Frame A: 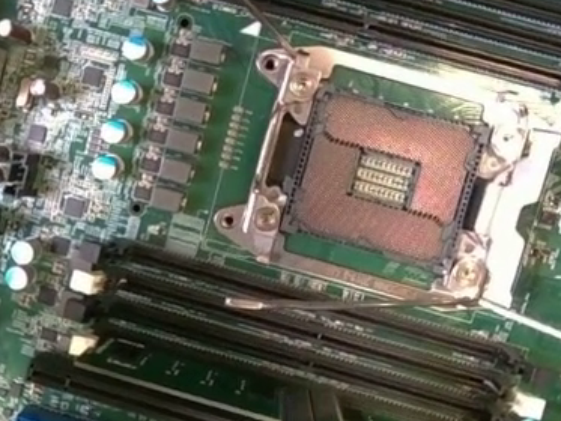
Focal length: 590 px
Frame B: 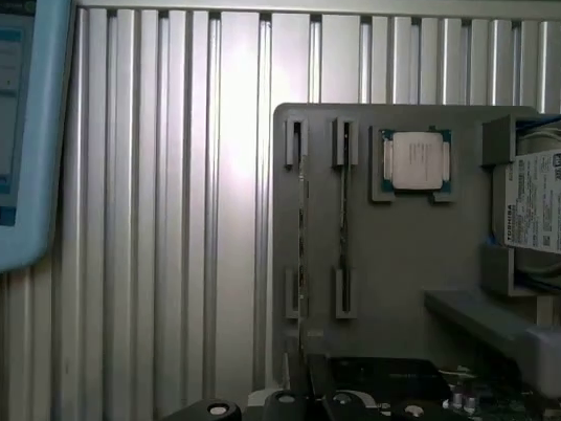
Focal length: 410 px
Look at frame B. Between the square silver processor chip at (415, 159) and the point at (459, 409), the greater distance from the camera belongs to the square silver processor chip at (415, 159).
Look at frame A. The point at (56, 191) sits 207 mm from the camera.
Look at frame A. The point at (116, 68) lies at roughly 202 mm from the camera.
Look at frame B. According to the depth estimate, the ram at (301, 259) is 306 mm from the camera.
